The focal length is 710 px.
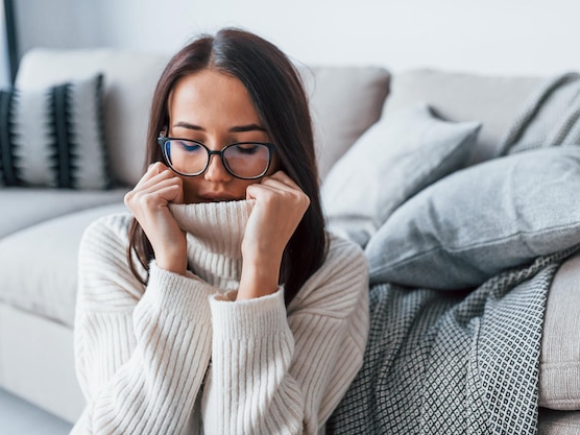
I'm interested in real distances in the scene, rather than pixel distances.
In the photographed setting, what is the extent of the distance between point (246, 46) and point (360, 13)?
5.13ft

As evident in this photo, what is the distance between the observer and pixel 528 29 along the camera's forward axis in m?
2.15

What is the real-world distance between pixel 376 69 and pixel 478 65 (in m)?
0.44

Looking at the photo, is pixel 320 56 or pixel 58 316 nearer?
pixel 58 316

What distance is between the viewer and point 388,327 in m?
1.26

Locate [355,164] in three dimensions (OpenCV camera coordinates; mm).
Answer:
(156, -127, 1701)

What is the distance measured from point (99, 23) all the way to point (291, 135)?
2676 millimetres

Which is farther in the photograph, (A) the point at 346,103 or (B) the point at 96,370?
(A) the point at 346,103

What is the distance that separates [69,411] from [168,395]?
0.83 metres

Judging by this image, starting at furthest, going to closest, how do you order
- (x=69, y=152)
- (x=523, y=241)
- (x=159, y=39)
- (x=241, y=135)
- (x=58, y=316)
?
(x=159, y=39), (x=69, y=152), (x=58, y=316), (x=523, y=241), (x=241, y=135)

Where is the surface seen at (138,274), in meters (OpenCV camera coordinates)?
(-0.24, 0.09, 1.13)

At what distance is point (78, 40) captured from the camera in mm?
3500

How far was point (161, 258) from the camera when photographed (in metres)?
1.04

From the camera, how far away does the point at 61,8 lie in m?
3.45

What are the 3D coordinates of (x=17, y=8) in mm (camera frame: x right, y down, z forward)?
(-1276, -976, 3351)

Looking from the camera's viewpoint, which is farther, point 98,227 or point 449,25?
point 449,25

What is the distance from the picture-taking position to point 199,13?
2.96 metres

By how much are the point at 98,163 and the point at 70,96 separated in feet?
0.75

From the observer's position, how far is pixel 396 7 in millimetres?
2409

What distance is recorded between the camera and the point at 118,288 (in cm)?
111

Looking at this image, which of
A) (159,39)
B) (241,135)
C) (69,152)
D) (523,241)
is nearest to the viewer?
(241,135)

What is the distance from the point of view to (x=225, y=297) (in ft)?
3.38

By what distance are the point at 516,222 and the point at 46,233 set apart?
119cm
